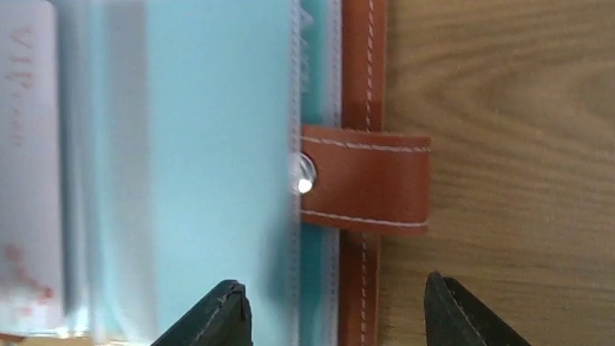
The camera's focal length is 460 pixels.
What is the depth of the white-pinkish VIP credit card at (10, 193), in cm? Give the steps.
True span ≈ 8.8 cm
Edges: (10, 0), (10, 332)
Apparent span = 332 - 0 = 332 px
Distance = focal length · true span / apparent span = 460 · 8.8 / 332 = 12.2 cm
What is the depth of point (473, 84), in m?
0.107
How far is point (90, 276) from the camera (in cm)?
12.3
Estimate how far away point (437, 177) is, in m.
0.111
